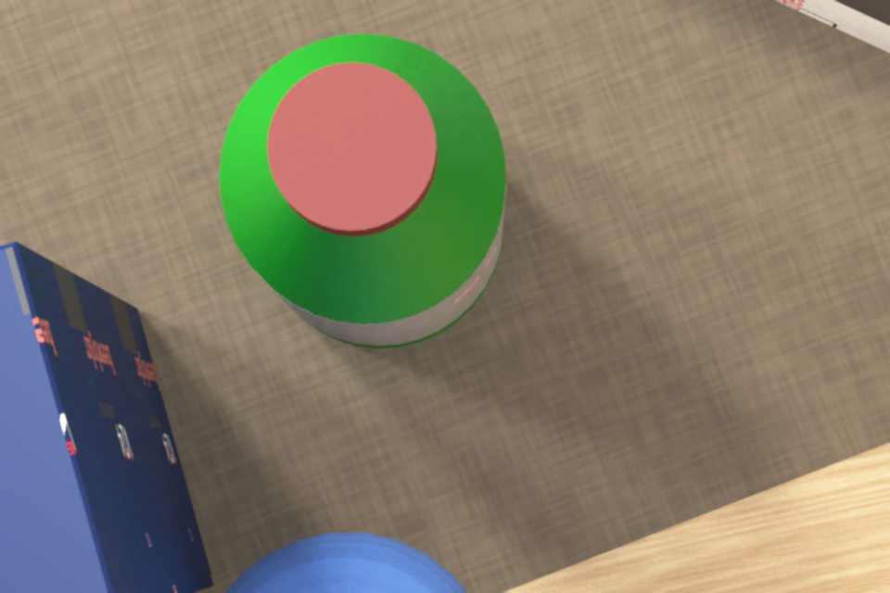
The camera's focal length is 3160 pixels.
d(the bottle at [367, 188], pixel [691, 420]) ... 18.8 centimeters.
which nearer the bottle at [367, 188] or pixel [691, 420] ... The bottle at [367, 188].
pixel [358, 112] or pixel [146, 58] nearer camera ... Pixel [358, 112].
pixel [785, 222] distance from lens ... 73.0 centimeters.
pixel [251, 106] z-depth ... 60.6 centimeters.
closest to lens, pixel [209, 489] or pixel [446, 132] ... Pixel [446, 132].
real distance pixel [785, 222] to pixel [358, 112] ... 19.4 centimeters.
